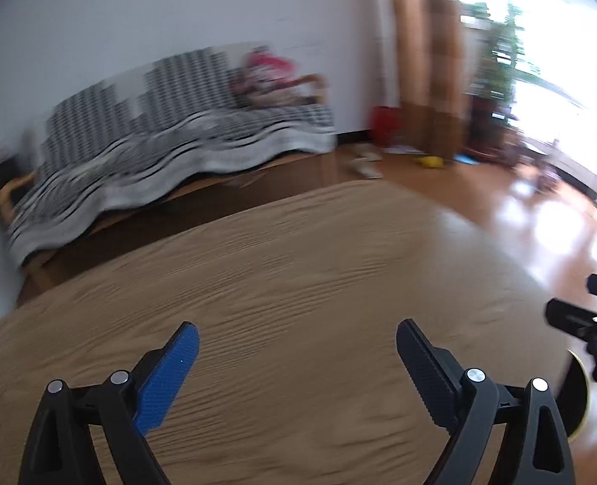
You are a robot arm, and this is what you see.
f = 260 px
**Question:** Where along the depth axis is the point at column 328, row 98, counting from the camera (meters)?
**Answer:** 1.84

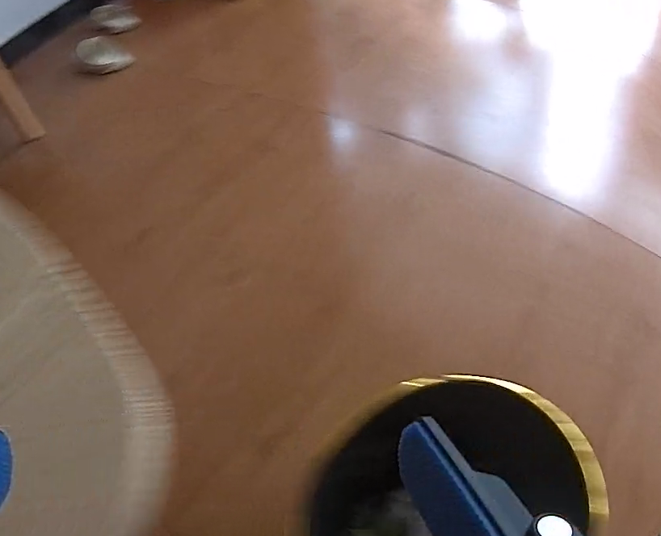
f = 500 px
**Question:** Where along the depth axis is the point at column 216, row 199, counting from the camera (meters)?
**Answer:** 0.91

